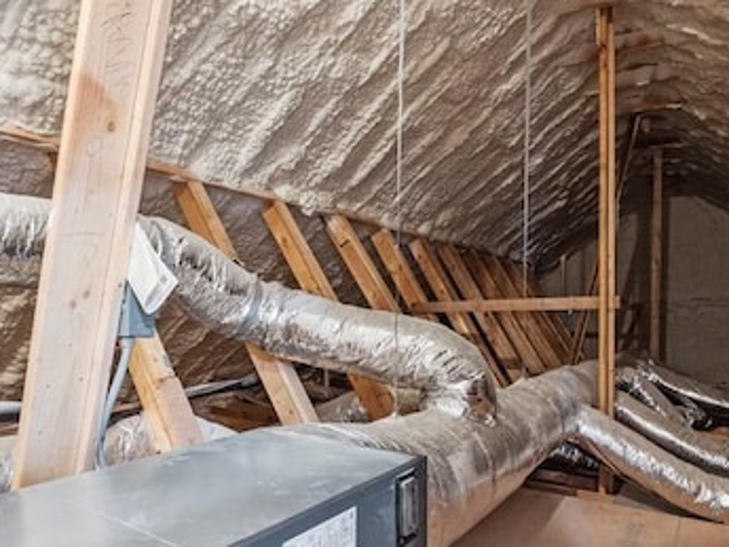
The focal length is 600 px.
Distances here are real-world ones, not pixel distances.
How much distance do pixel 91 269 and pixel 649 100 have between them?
134 inches

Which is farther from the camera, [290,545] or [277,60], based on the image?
[277,60]

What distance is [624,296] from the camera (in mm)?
5936

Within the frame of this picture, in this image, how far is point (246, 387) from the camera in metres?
2.98

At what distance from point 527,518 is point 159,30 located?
6.79 feet

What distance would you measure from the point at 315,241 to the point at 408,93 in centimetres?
82

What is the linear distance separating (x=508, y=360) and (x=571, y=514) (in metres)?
1.30

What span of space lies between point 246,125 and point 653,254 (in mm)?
4110

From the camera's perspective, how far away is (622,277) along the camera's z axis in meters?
6.03

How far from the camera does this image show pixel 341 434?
1.14 meters

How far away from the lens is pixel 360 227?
9.60 feet

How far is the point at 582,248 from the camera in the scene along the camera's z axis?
6.26 m

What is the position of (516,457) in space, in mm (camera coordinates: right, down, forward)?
(413, 518, 1700)

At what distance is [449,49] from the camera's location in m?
2.18

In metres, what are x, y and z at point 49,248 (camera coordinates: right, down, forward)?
(-0.46, -0.04, 0.82)

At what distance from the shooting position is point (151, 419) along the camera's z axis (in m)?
1.21

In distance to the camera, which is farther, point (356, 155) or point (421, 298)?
point (421, 298)

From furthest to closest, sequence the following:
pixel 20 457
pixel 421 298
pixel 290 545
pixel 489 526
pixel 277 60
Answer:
pixel 421 298 → pixel 489 526 → pixel 277 60 → pixel 20 457 → pixel 290 545

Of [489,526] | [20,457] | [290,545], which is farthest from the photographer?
[489,526]

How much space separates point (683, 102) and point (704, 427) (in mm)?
2023

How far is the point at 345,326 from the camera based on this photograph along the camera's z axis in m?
1.68

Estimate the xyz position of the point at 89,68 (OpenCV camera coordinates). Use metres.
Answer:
(-0.39, -0.28, 0.82)
